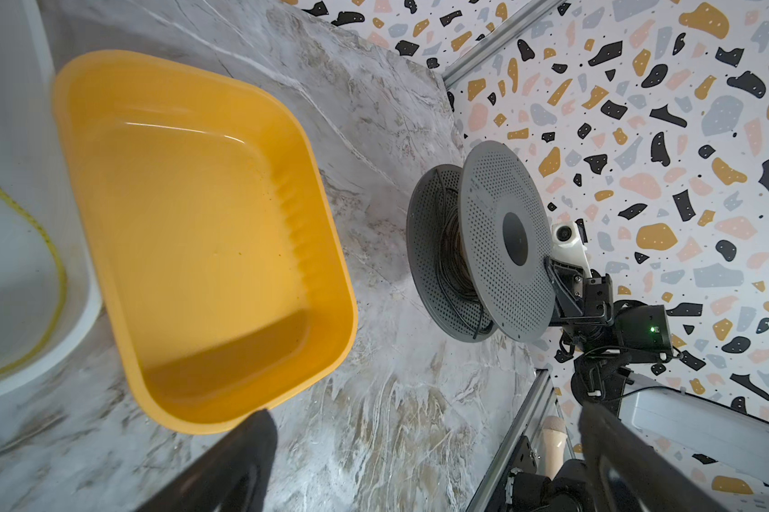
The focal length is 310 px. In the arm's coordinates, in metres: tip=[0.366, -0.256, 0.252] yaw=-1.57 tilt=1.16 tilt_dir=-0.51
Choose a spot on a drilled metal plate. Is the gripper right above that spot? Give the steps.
Drilled metal plate: at (496, 189)
Spot straight below the gripper: (224, 425)
Error right in the picture ≈ 0.156 m
Error up in the picture ≈ 0.197 m
Picture right, in the arm's axes = (cos(yaw), sin(yaw)) = (cos(-1.57), sin(-1.57)) = (0.001, -1.000)
Picture up, in the arm's axes = (-sin(yaw), cos(yaw)) = (1.000, 0.001)
Move = error right × picture right + error up × picture up = 0.156 × (0.001, -1.000) + 0.197 × (1.000, 0.001) = (0.197, -0.156) m
Goal = tip + move = (0.366, -0.256) + (0.197, -0.156) = (0.563, -0.412) m
Length of the move = √(0.197² + (-0.156)²) = 0.251 m
Lined up (within 0.02 m)? 0.251 ≥ 0.02, so no
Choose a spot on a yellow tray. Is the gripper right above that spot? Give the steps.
Yellow tray: at (220, 268)
Spot straight below the gripper: (224, 425)
Error right in the picture ≈ -0.015 m
Error up in the picture ≈ 0.114 m
Picture right, in the arm's axes = (cos(yaw), sin(yaw)) = (cos(-1.57), sin(-1.57)) = (0.001, -1.000)
Picture up, in the arm's axes = (-sin(yaw), cos(yaw)) = (1.000, 0.001)
Move = error right × picture right + error up × picture up = -0.015 × (0.001, -1.000) + 0.114 × (1.000, 0.001) = (0.114, 0.015) m
Goal = tip + move = (0.366, -0.256) + (0.114, 0.015) = (0.480, -0.241) m
Length of the move = √(0.114² + 0.015²) = 0.115 m
Lined up (within 0.02 m)? 0.115 ≥ 0.02, so no
